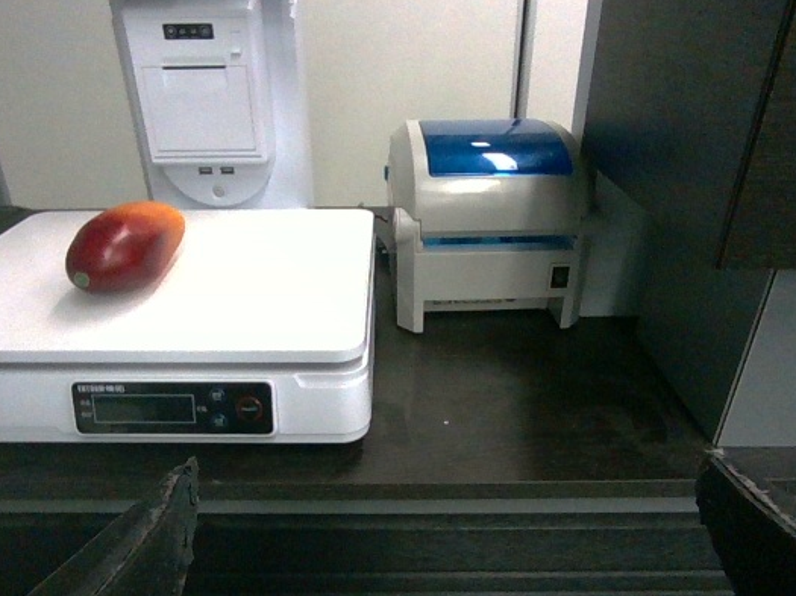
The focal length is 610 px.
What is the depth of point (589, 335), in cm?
56.6
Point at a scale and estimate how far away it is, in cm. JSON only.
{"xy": [138, 367], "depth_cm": 38.6}
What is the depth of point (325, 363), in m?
0.392
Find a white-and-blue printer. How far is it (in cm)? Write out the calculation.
Location: (488, 194)
Endpoints: (391, 226), (582, 223)
Size in the image = √((582 − 391)² + (226 − 223)²) = 191 px
Real size ≈ 16.4 cm
Depth = focal length × real size / size in the image = 610 × 16.4 / 191 = 52.4 cm
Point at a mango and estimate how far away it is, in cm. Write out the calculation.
Location: (125, 247)
Endpoints: (70, 246), (178, 246)
Size in the image = 178 − 70 = 108 px
Real size ≈ 7.5 cm
Depth = focal length × real size / size in the image = 610 × 7.5 / 108 = 42.4 cm
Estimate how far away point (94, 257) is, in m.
0.411
